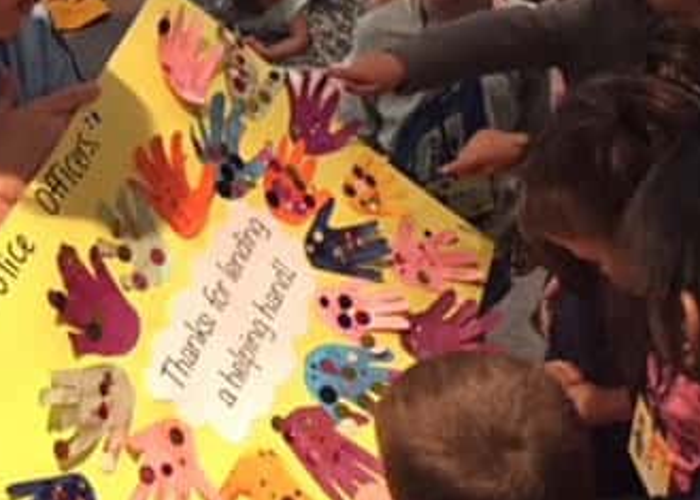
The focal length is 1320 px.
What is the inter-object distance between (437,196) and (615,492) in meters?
0.47

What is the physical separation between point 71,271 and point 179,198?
0.18m

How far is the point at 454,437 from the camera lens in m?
1.05

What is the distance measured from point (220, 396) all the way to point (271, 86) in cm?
41

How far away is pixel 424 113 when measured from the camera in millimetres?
1841

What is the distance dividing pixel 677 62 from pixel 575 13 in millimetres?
342

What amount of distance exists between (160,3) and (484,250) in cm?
47

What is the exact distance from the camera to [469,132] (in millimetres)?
1857

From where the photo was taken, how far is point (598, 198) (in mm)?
1282

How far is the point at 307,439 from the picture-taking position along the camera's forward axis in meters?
1.27

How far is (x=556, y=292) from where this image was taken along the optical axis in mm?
1550

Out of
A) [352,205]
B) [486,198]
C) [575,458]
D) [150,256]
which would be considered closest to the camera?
[575,458]

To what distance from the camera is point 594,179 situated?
4.19 feet

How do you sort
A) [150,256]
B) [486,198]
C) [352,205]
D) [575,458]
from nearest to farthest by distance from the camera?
[575,458], [150,256], [352,205], [486,198]

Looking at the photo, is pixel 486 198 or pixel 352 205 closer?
pixel 352 205

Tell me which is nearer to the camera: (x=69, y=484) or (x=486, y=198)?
(x=69, y=484)

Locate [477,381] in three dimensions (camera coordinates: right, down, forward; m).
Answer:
(0.10, 0.11, 1.08)

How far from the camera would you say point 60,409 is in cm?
112

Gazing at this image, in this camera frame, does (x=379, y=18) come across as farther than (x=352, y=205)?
Yes

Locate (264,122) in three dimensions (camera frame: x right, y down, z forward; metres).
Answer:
(-0.09, -0.14, 1.45)

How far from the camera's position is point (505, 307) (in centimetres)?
217

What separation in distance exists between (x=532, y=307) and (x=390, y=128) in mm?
483

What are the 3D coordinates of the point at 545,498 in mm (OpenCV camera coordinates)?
(150, 192, 1037)
